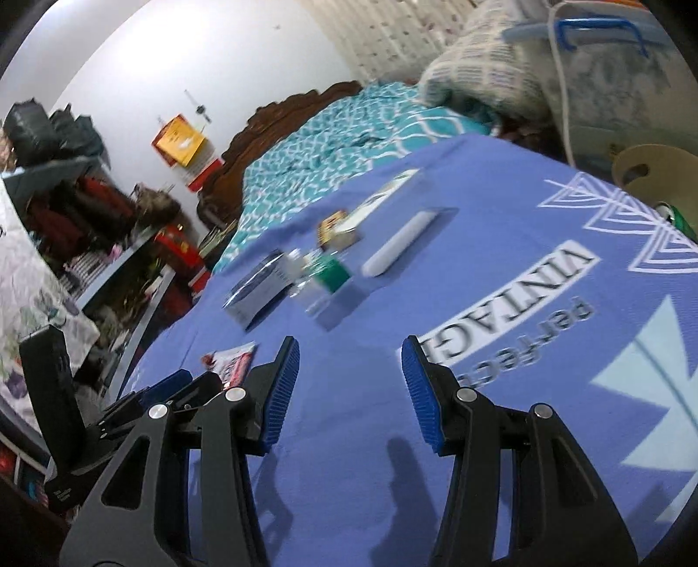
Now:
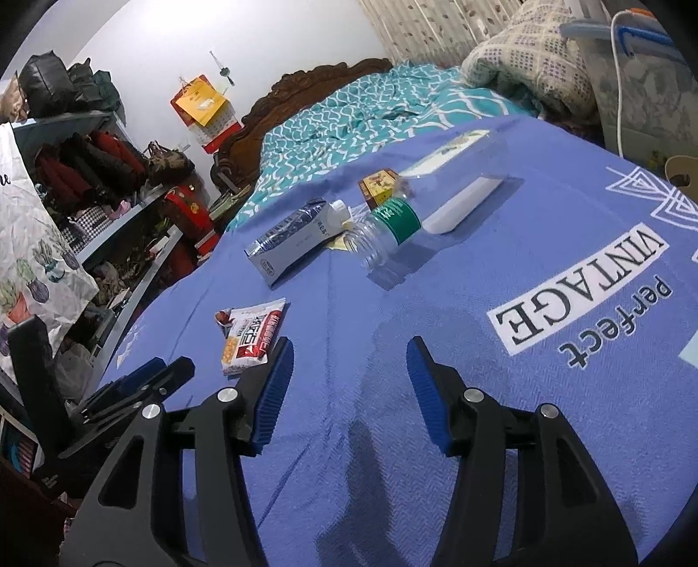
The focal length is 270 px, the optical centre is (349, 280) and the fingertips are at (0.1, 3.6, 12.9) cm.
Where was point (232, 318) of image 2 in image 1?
[214, 360]
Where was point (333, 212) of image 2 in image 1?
[291, 262]
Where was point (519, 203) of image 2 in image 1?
[448, 238]
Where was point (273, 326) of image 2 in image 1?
[245, 365]
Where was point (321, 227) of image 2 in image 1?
[281, 276]
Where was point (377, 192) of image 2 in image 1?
[328, 237]
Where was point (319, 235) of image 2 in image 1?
[281, 283]
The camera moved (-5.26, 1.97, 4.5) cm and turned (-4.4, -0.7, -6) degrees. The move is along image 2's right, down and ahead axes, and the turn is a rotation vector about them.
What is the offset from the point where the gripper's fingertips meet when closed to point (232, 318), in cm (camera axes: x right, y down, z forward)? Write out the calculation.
In image 1: (214, 360)
Lens distortion: too large to triangulate
Estimated depth ≈ 27.0 cm
Right of the camera ≈ -12.6 cm
Down from the camera ≈ 4.2 cm
From the fingertips = (right, down, depth) − fingertips = (-12.6, 4.2, 27.0) − (0.1, 3.6, 12.9) = (-12.7, 0.6, 14.1) cm
Between the fingers? no
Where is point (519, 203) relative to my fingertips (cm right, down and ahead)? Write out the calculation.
In image 1: (448, 238)
Lens distortion: too large to triangulate
Estimated depth ≈ 20.9 cm
Right of the camera ≈ 16.0 cm
Down from the camera ≈ -7.2 cm
From the fingertips = (right, down, depth) − fingertips = (16.0, -7.2, 20.9) − (0.1, 3.6, 12.9) = (15.9, -10.8, 8.0) cm
Between the fingers? no
